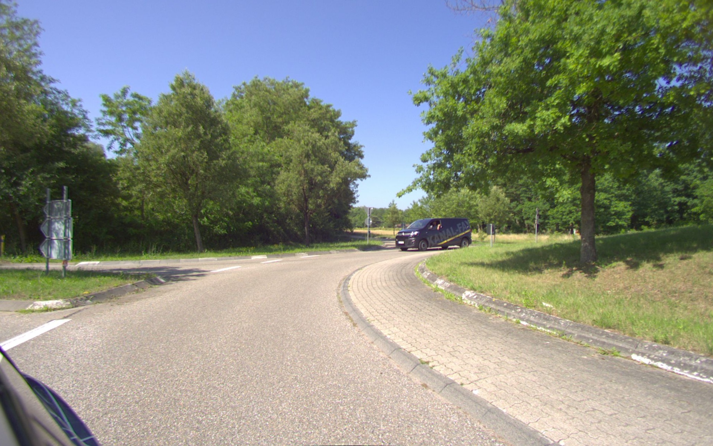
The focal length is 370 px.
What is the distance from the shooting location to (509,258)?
12.1 m

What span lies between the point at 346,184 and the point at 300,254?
521 cm

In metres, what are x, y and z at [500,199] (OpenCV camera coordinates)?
(15.23, -2.19, 37.73)

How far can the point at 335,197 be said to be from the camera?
2238 cm

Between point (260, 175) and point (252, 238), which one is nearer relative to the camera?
point (260, 175)

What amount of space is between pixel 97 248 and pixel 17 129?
1293 cm

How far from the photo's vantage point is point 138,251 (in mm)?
20857

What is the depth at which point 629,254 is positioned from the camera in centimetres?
849

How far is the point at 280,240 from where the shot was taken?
91.3 feet

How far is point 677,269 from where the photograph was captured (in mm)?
6749

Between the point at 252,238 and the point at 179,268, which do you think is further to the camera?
the point at 252,238

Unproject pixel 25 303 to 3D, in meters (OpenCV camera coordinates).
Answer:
(-5.84, 1.42, 6.66)

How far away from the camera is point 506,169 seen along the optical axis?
8.63m

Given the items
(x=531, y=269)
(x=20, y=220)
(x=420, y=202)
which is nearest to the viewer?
(x=531, y=269)

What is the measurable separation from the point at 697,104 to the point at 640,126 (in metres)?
0.89

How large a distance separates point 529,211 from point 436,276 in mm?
59180

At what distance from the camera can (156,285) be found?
9465mm

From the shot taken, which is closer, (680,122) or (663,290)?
(663,290)

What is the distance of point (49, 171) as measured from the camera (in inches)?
700

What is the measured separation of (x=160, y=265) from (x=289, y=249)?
802 centimetres

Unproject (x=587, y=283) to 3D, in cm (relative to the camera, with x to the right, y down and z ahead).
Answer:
(458, 116, 717)

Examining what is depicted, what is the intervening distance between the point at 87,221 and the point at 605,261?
72.4 ft

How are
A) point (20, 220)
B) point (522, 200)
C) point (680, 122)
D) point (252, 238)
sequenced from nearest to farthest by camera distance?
point (680, 122) < point (20, 220) < point (252, 238) < point (522, 200)
